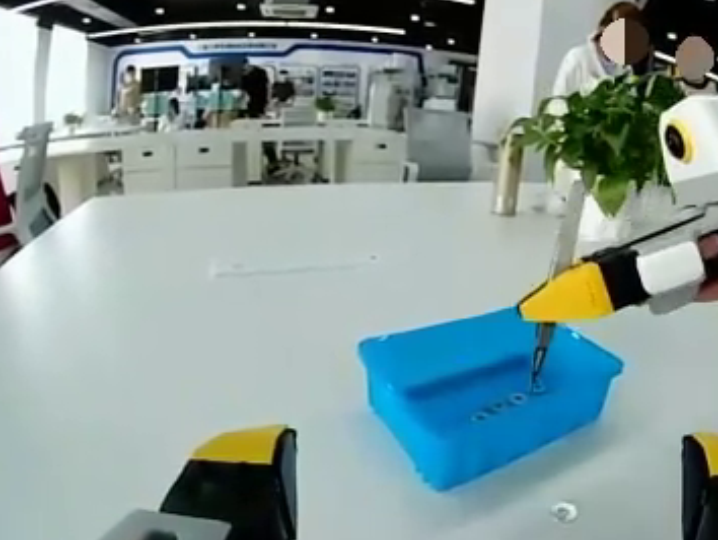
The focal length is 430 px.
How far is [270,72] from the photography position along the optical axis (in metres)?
4.789

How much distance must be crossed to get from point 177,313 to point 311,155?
13.832 ft

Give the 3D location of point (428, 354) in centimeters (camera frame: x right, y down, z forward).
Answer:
(5.4, 6.8, 33.7)

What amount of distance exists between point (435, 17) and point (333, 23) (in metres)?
1.241

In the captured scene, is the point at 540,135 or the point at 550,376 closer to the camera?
the point at 550,376

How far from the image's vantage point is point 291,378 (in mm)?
369

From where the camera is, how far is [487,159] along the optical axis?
9.204 feet

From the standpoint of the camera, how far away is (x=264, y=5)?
446.8 centimetres

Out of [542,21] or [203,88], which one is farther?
[203,88]

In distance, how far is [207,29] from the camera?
4793 mm

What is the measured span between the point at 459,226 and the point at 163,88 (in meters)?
4.736

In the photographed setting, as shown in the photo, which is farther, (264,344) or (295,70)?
(295,70)

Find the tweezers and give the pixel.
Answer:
[544,348]

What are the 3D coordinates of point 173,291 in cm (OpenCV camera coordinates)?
(-24.6, 3.1, 52.4)

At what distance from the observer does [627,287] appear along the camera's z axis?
182mm

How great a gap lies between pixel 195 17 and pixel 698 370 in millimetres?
6069

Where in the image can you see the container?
(431, 413)

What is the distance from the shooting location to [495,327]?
35.1cm

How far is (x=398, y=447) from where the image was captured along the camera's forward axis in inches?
11.36
